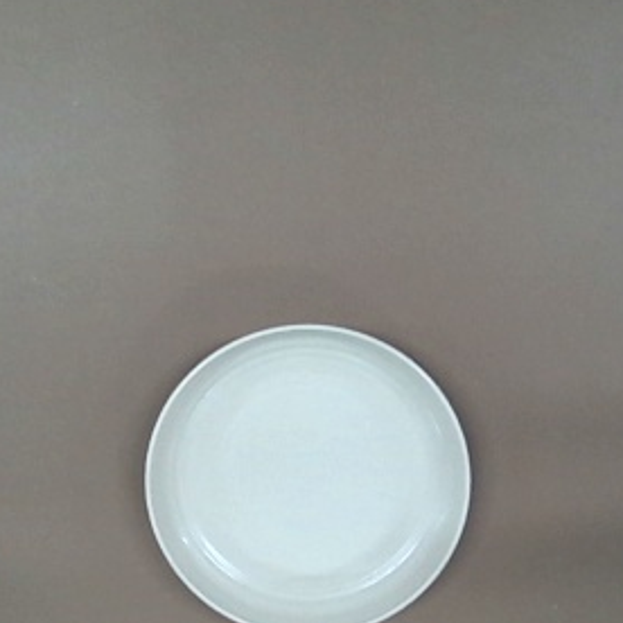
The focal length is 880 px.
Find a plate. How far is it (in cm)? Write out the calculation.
Location: (308, 468)
Edge pixels: (147, 481), (468, 481)
Size in the image = 468 - 147 = 321 px
Real size ~ 19.8 cm
Depth = focal length * real size / size in the image = 880 * 19.8 / 321 = 54.3 cm
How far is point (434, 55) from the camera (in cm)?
50.4
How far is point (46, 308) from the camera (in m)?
0.54
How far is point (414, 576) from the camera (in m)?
0.56
